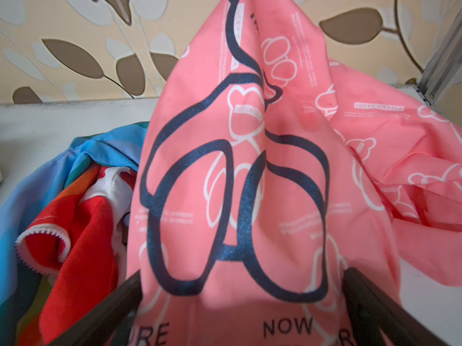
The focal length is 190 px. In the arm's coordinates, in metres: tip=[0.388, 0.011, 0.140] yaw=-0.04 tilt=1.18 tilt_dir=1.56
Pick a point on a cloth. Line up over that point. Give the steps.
Cloth: pixel (57, 173)
Spot straight below the gripper: (255, 312)
Gap right in the image: about -0.199 m
Gap up in the image: about 0.107 m
Image right, in the arm's axes = (cos(yaw), sin(yaw)) = (cos(-0.04), sin(-0.04)) = (0.999, -0.040)
Image up, in the arm's axes = (-sin(yaw), cos(yaw)) = (0.040, 0.999)
Move = gap right * image right + gap up * image up = -0.199 * (0.999, -0.040) + 0.107 * (0.040, 0.999) = (-0.195, 0.115) m
New position = tip + move = (0.388, 0.011) + (-0.195, 0.115) = (0.193, 0.126) m
Distance to move = sqrt((-0.195)^2 + 0.115^2) = 0.226 m
Already lined up (within 0.02 m)? 0.226 >= 0.02, so no
